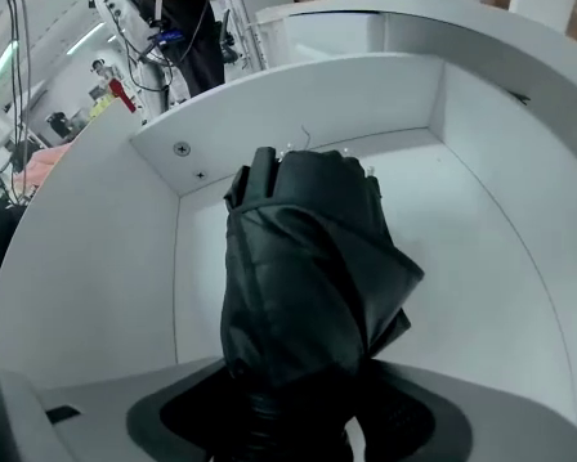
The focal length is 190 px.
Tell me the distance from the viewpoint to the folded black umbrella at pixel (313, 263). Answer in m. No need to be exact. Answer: 0.08 meters
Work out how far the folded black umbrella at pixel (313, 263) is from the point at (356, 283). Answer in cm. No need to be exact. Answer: 2 centimeters
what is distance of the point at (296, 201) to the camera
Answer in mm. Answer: 85 millimeters
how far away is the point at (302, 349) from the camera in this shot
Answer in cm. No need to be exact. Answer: 7 centimeters
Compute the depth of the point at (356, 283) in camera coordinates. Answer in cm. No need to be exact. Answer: 8 centimeters
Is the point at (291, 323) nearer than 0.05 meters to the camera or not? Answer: no
